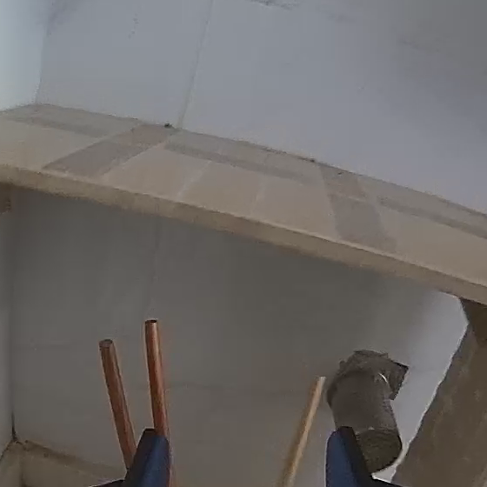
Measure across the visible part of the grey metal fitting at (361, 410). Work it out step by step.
Physical size ≈ 4.2 cm
Opposite edges: (329, 408), (394, 413)
Apparent size = sqrt((394 - 329)^2 + (413 - 408)^2) = 65 px
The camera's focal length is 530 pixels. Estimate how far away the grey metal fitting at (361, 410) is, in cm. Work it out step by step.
Distance from the camera = focal length * physical size / apparent size = 530 * 4.2 / 65 = 34.2 cm
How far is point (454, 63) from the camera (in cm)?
25.8
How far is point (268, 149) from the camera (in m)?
0.290
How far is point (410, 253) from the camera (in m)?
0.174
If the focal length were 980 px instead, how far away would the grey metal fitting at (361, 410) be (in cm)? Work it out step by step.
Distance from the camera = focal length * physical size / apparent size = 980 * 4.2 / 65 = 63.3 cm
